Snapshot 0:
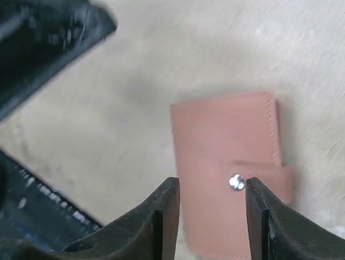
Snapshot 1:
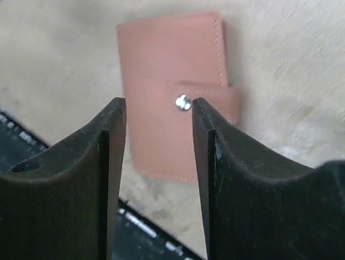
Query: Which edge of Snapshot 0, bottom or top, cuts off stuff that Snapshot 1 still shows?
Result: bottom
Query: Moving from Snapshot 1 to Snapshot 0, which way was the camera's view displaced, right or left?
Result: left
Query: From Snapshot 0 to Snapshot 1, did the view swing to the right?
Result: yes
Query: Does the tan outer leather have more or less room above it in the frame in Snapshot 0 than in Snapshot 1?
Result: more
